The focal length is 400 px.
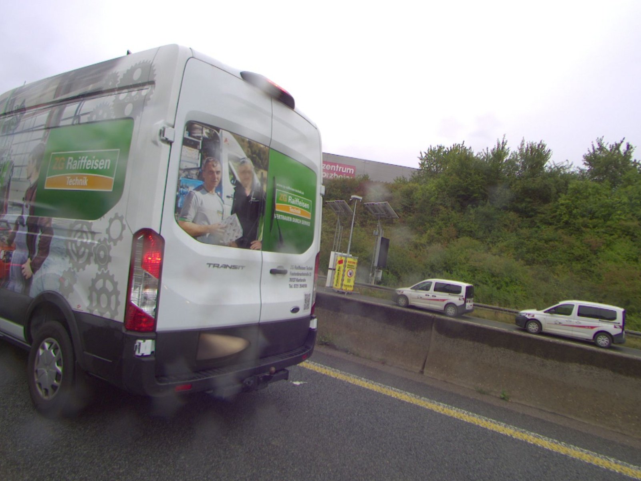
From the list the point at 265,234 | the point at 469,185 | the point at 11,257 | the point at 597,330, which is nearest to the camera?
the point at 265,234

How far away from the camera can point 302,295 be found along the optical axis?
11.6ft

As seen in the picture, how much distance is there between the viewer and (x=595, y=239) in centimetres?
2619

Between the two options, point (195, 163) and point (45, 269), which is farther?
point (45, 269)

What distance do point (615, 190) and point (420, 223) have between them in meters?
15.9

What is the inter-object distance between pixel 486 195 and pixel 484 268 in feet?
42.4

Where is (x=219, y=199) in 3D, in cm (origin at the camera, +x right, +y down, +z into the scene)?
(-69, -27, 280)

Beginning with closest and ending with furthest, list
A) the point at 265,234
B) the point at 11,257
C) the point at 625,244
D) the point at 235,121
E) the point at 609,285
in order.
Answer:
the point at 235,121 → the point at 265,234 → the point at 11,257 → the point at 609,285 → the point at 625,244

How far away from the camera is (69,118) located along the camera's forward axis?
10.7 ft

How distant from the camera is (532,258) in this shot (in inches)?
1083

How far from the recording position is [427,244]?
33.3 metres

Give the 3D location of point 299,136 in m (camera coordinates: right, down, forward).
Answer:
(-0.18, -0.86, 3.45)

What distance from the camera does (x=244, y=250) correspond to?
296cm

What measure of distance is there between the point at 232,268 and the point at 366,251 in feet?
96.1

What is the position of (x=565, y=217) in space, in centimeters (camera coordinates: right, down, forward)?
(1889, -168, 2931)

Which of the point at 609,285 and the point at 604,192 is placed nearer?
the point at 609,285

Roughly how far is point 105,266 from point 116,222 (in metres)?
0.29

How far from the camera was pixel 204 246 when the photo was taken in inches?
106

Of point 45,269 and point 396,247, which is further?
point 396,247

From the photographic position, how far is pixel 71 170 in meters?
3.12

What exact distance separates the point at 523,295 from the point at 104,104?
2553cm

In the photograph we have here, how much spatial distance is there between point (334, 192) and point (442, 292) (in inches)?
701

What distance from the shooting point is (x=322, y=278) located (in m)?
3.86
